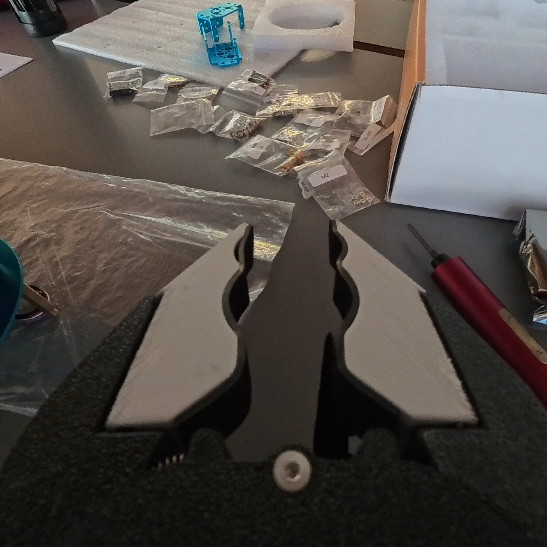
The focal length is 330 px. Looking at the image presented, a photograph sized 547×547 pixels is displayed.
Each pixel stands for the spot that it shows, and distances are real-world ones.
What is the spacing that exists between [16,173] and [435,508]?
36.2cm

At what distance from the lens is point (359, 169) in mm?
259

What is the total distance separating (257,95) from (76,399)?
32.4 centimetres

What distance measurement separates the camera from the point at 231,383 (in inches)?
2.80

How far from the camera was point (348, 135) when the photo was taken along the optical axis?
0.911 feet

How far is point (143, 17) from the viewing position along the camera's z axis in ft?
1.53

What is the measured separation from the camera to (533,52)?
0.711 ft

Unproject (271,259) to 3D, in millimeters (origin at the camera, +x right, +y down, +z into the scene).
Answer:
(0, -10, 217)

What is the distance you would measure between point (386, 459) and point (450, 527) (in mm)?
12

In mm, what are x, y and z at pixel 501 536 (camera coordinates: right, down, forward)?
(31, 35, 44)

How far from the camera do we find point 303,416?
0.537 feet

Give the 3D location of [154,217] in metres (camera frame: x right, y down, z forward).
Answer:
(-0.086, -0.042, 0.248)

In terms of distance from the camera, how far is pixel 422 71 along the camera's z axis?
16.9cm

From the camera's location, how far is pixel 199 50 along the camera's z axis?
1.300ft

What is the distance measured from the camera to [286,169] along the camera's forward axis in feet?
0.86
